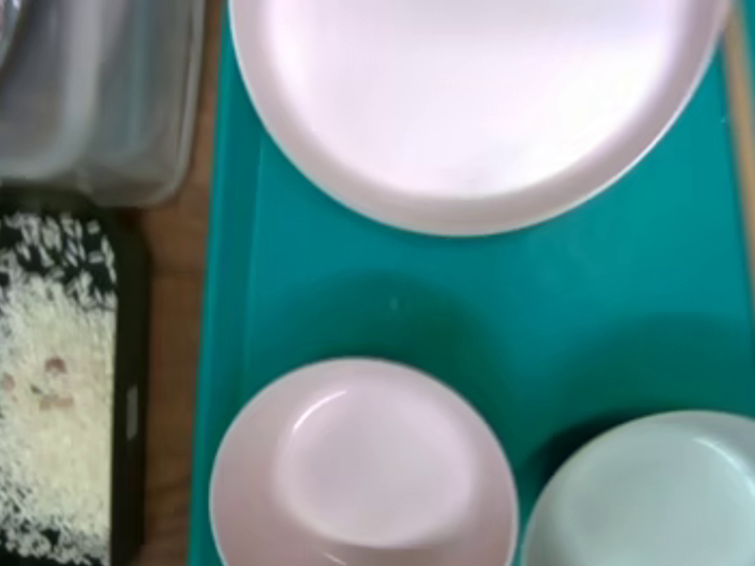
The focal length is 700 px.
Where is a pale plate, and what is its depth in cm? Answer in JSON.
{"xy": [463, 108], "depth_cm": 28.1}
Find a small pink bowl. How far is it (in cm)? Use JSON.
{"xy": [364, 506], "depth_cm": 31.1}
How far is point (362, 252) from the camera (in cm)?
29.9
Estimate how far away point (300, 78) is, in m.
0.284
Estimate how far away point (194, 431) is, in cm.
30.9
